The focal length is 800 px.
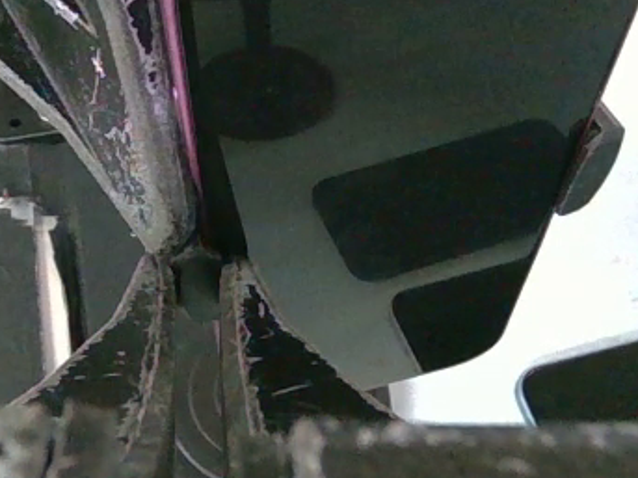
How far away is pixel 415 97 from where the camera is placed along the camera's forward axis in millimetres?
125

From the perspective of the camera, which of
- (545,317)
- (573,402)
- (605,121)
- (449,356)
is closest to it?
(605,121)

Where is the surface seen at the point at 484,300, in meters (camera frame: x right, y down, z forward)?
(0.036, 0.013, 0.186)

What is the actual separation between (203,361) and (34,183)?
124 mm

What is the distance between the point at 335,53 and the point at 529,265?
8.6 cm

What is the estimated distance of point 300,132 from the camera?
0.123 meters

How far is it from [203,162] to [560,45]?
0.188 ft

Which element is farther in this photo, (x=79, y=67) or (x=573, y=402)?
(x=573, y=402)

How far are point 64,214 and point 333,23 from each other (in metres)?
0.291

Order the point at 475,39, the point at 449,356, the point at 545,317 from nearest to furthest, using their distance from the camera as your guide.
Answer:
1. the point at 475,39
2. the point at 449,356
3. the point at 545,317

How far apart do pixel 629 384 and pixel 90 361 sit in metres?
0.307

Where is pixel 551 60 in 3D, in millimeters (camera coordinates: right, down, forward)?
(35, -28, 128)

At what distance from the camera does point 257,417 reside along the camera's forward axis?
0.080 m

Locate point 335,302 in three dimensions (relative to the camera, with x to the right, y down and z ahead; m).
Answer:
(0.003, 0.012, 0.165)

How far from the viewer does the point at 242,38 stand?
0.104 m

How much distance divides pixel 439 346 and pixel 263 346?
103 millimetres

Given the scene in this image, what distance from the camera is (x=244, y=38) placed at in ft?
0.341

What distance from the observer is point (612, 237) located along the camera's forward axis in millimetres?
397

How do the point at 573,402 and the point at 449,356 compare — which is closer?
the point at 449,356

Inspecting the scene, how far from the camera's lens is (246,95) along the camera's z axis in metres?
0.113

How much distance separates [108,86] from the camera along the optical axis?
12.1 cm

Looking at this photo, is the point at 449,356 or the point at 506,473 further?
the point at 449,356

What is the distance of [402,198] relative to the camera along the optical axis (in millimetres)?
145
